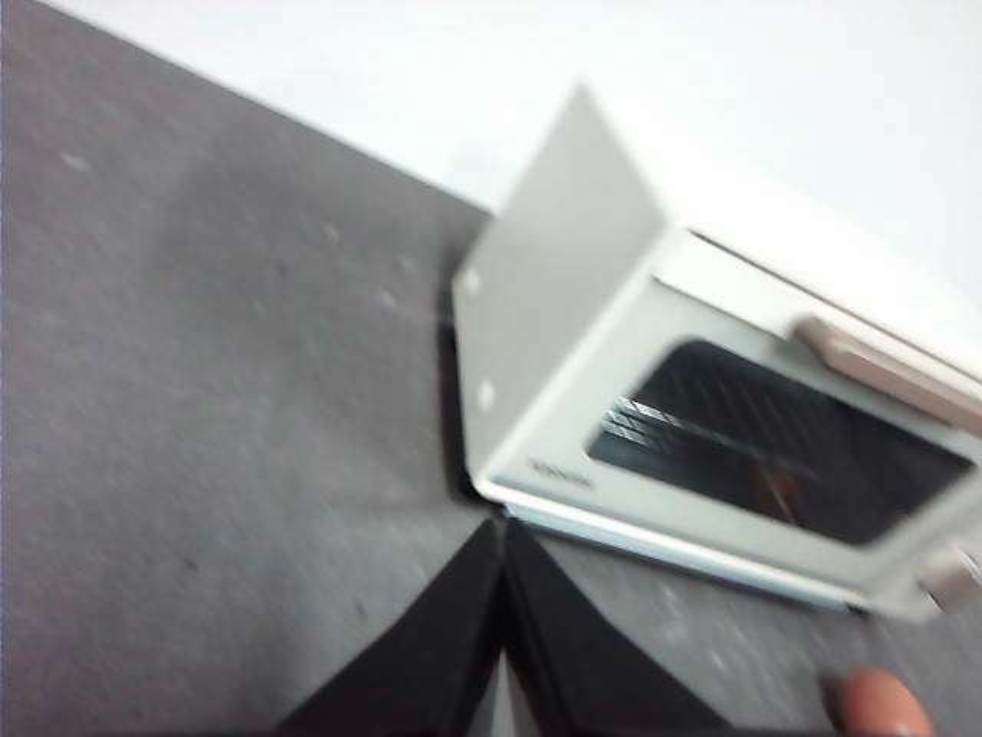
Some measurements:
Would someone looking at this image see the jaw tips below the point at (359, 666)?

no

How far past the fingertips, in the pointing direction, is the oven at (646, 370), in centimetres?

around 19.9 centimetres

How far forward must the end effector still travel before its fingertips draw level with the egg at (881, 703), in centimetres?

around 20.5 centimetres

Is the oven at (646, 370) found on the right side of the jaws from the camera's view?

yes

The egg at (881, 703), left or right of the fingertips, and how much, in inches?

8.6 inches right

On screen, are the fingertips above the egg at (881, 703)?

yes

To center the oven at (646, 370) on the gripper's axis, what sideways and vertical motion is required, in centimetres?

6.6 centimetres right; 4.3 centimetres down

